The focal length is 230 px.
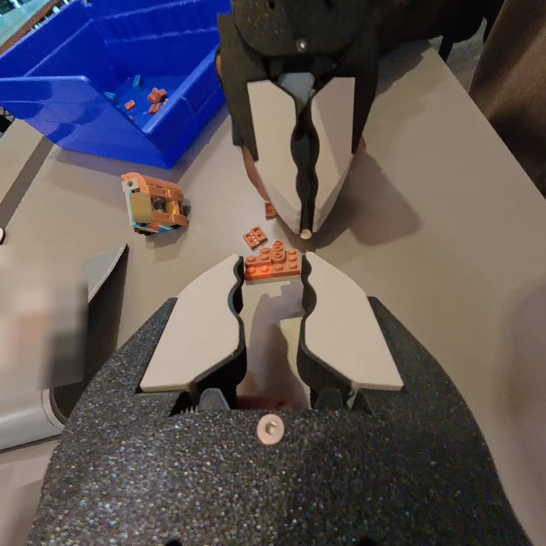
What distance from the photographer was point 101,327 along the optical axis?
20.3cm

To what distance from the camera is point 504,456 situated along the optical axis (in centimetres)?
11.0

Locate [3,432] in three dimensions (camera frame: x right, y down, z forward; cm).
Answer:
(-17.0, 10.1, 14.5)

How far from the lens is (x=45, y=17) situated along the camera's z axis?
6.388 ft

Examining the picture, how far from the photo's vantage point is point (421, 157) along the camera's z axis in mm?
195

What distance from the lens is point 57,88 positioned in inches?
8.39

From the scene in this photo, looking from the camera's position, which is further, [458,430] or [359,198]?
[359,198]

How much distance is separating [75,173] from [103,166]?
5.1 cm

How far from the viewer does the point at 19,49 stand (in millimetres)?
316

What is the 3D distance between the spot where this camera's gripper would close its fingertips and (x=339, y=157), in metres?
0.08

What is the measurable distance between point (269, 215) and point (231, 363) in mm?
157

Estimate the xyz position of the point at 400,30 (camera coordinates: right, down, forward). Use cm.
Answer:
(13.5, -25.7, 24.3)

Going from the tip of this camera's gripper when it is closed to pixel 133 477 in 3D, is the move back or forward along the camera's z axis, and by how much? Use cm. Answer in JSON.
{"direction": "back", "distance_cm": 10.1}

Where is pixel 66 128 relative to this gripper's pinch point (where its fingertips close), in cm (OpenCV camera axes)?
(-26.6, -17.6, 15.1)

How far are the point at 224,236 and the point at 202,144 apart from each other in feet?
0.49

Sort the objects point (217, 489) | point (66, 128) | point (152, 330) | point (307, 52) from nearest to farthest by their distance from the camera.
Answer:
point (217, 489) < point (152, 330) < point (307, 52) < point (66, 128)

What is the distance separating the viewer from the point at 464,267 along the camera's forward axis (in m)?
0.15

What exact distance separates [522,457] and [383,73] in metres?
0.34

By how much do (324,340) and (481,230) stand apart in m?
0.16

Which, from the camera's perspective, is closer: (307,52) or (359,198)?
(307,52)

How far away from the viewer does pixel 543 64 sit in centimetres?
15.5

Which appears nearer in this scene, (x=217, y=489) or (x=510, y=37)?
(x=217, y=489)

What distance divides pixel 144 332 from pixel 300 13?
0.567ft

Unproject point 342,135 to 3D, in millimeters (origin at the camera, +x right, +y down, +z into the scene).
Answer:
(44, -86, 144)

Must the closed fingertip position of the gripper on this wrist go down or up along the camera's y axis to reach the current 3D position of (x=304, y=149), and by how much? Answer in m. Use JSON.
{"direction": "up", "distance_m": 0.117}

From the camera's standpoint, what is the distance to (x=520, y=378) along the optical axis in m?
0.12

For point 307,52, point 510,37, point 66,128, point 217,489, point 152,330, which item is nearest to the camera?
point 217,489
